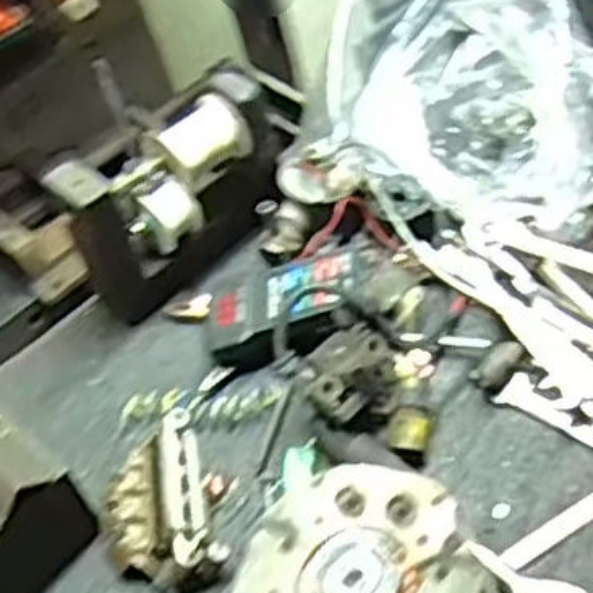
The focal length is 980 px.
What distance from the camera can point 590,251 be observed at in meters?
0.69

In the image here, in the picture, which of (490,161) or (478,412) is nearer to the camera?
(478,412)

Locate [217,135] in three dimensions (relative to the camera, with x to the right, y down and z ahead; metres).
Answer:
(-0.057, -0.120, 0.742)

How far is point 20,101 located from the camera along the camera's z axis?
242.9 cm

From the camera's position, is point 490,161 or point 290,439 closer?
point 290,439

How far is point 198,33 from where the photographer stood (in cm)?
128.0

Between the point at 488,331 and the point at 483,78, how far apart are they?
0.770ft

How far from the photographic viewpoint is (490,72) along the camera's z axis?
803mm

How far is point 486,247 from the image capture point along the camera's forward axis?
2.432ft

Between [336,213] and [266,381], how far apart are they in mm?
142

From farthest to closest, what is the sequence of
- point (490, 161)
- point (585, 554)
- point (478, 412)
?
point (490, 161), point (478, 412), point (585, 554)

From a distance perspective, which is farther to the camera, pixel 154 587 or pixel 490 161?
pixel 490 161

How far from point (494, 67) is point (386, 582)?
592 millimetres

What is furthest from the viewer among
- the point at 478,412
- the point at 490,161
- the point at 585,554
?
the point at 490,161

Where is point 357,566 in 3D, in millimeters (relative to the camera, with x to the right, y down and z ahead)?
(18, 76, 289)

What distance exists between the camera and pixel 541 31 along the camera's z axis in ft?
2.35

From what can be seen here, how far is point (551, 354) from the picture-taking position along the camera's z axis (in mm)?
678

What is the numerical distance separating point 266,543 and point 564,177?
49.9cm

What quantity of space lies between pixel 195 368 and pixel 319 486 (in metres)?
0.45

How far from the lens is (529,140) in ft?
2.48

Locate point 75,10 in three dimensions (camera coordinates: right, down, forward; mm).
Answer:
(-266, -349, 1227)

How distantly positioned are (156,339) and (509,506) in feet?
0.98

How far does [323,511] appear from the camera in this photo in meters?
0.31
